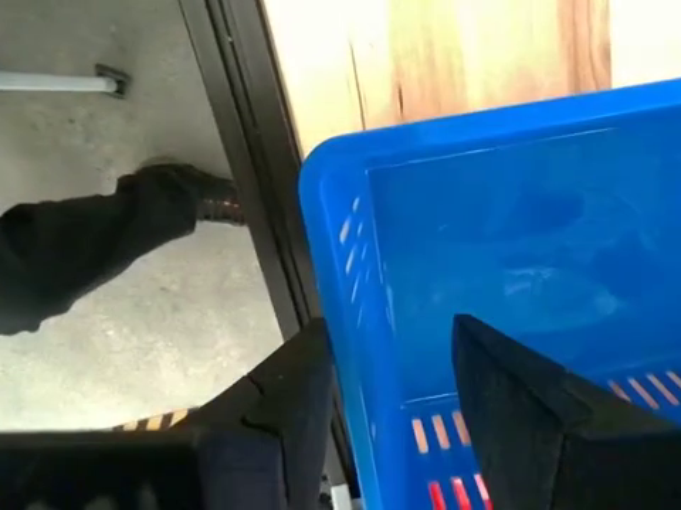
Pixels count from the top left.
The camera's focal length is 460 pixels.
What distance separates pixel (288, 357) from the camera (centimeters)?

8.1 cm

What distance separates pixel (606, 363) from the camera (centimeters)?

17.6 cm

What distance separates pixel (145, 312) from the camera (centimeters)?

87.7 cm

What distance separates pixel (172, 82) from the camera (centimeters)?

75.2 cm

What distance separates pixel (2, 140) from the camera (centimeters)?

77.3 cm

